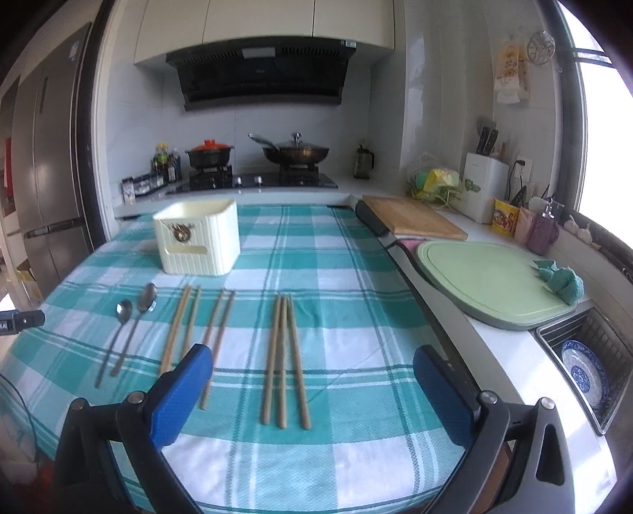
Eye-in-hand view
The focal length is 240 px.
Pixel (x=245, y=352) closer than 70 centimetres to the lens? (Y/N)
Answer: Y
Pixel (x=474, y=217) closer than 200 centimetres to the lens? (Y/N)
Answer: Y
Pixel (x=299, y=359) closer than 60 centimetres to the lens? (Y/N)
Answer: Y
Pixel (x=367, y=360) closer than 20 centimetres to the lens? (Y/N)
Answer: N
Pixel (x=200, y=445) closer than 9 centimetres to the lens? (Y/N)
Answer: N
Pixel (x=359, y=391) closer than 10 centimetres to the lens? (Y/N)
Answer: N
